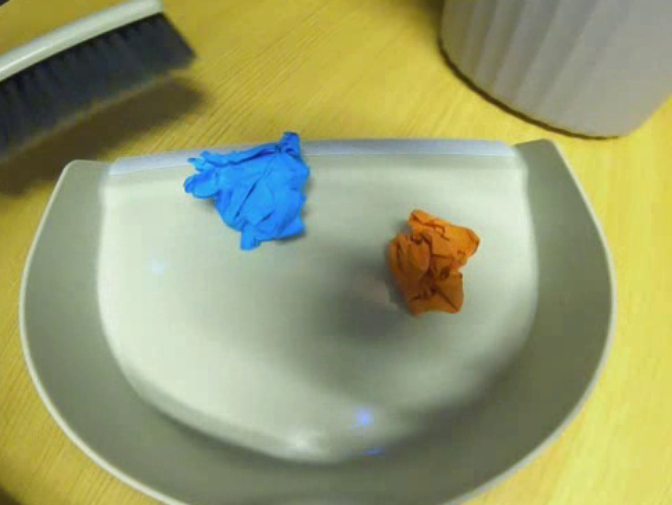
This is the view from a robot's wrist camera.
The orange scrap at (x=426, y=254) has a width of 2.8 centimetres.
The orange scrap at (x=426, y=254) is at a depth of 15.7 centimetres.
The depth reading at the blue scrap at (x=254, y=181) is 15.4 centimetres.
